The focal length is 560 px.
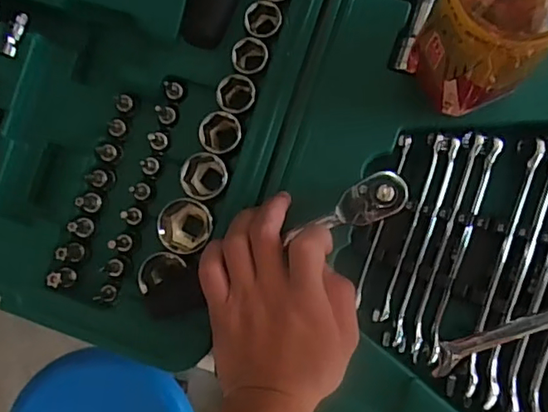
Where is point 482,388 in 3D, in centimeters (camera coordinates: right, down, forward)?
(14.4, 12.6, 38.5)

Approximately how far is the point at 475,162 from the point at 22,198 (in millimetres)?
351

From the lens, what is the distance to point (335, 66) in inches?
15.97

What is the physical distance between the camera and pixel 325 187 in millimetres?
402

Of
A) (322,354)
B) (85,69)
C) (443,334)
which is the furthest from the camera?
(85,69)

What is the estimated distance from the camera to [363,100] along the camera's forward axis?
0.403m

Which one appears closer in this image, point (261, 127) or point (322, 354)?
point (322, 354)

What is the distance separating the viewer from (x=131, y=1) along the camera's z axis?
1.422ft

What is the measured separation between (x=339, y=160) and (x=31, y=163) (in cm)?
24.5

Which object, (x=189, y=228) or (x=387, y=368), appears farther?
(x=189, y=228)

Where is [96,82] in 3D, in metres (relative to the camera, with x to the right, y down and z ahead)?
(-0.141, -0.098, 0.444)

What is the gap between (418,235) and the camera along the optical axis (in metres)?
0.405

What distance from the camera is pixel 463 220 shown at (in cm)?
40.1

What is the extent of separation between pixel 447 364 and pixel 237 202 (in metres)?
0.189

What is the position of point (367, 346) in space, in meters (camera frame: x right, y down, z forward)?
(0.066, 0.099, 0.393)

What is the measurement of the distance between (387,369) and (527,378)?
97 mm

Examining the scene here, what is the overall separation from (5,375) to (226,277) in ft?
3.673

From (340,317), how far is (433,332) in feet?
0.246

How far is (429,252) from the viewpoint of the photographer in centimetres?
40.4

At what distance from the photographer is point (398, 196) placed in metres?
0.370

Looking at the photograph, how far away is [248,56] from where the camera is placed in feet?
1.421

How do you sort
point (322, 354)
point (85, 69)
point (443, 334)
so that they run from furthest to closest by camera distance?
point (85, 69) > point (443, 334) > point (322, 354)

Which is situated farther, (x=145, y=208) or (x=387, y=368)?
(x=145, y=208)
